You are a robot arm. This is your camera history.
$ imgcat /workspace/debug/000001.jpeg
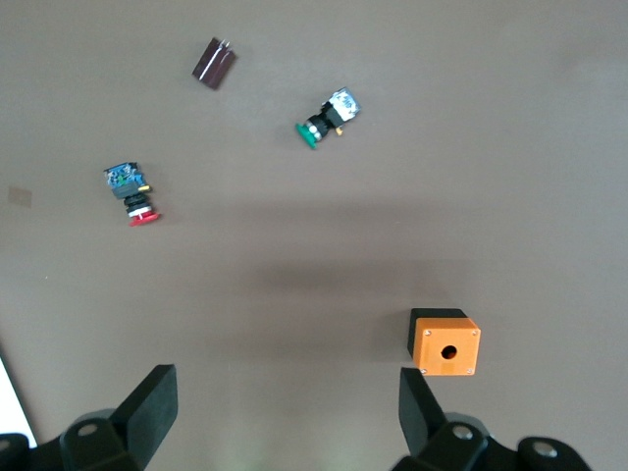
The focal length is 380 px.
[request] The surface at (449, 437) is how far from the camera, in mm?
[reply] 103 mm
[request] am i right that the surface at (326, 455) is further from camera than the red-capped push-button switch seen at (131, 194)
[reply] yes
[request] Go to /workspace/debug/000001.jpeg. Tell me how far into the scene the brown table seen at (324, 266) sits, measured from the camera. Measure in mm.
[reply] 537 mm
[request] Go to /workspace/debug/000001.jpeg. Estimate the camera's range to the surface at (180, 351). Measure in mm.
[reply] 567 mm
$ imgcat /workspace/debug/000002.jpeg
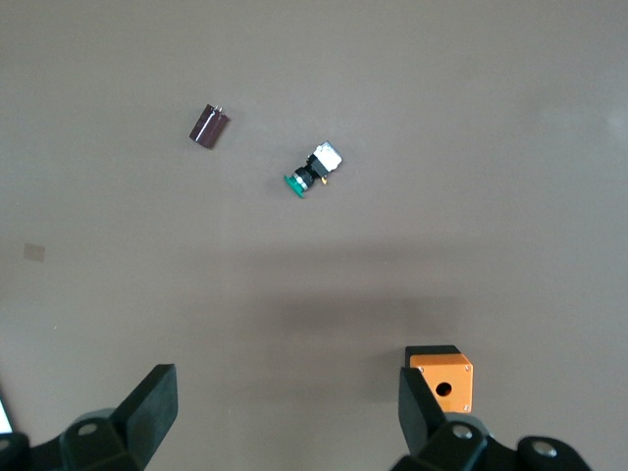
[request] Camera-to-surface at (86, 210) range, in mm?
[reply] 538 mm
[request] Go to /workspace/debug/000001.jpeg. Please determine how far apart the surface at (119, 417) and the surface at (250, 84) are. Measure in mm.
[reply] 437 mm
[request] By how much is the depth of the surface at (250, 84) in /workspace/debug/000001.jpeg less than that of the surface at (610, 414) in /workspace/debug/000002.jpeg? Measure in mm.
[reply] 106 mm
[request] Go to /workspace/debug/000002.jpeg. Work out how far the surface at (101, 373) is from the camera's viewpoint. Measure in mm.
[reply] 573 mm
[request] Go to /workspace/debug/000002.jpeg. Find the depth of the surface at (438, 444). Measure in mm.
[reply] 103 mm
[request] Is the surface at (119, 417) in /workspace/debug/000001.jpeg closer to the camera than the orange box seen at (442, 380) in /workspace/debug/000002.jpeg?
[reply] yes
